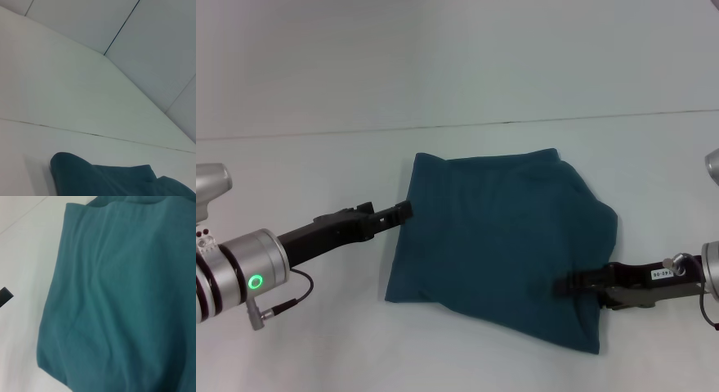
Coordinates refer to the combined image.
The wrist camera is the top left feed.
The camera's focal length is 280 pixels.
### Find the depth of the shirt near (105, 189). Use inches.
11.9

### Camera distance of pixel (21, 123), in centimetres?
38.3

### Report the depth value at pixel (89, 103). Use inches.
23.8

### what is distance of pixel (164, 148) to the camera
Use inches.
25.4

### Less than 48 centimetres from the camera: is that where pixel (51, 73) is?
No.

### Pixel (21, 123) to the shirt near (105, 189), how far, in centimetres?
15.2

